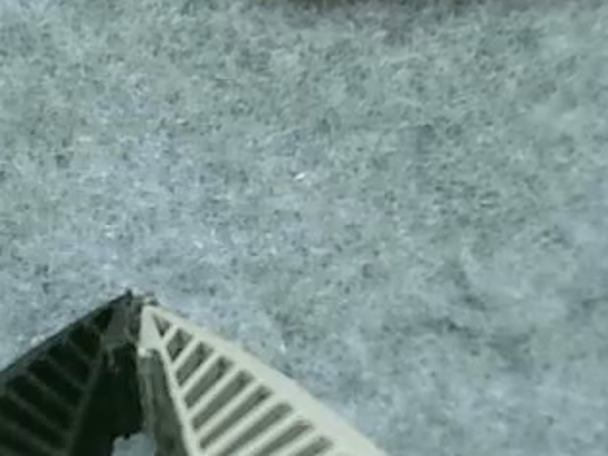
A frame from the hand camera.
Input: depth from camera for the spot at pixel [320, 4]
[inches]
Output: around 5.2 inches
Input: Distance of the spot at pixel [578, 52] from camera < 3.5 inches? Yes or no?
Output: no
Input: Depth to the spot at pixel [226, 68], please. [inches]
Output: around 5.2 inches
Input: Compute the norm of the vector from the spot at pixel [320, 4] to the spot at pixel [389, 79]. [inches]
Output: around 0.6 inches
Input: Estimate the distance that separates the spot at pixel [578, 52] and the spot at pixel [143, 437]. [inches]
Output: around 3.4 inches
